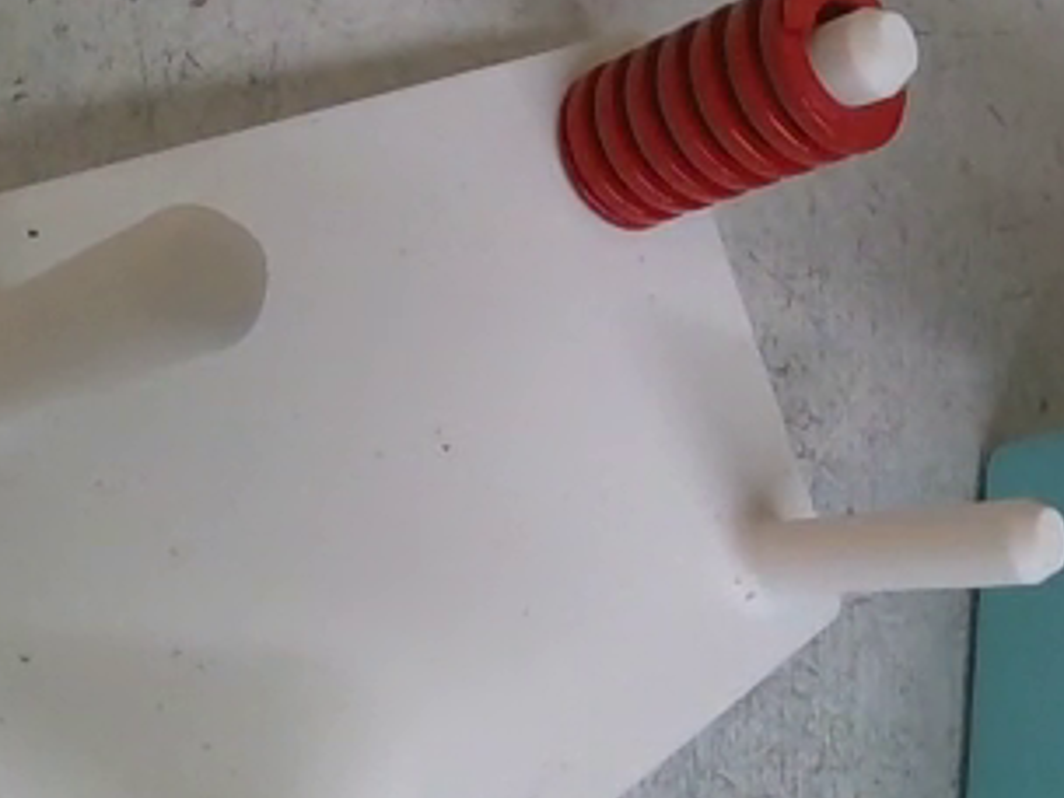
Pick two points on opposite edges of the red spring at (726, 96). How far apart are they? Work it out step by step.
Real size ≈ 2.7 cm
Endpoints: (701, 23), (758, 188)
Size in the image = √((758 - 701)² + (188 - 23)²) = 175 px
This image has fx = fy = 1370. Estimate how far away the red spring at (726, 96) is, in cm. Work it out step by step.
Depth = focal length × real size / size in the image = 1370 × 2.7 / 175 = 21.1 cm
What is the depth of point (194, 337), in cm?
12.4
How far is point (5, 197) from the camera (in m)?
0.168
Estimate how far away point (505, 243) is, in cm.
22.2
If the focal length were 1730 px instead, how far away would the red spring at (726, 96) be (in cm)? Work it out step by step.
Depth = focal length × real size / size in the image = 1730 × 2.7 / 175 = 26.7 cm
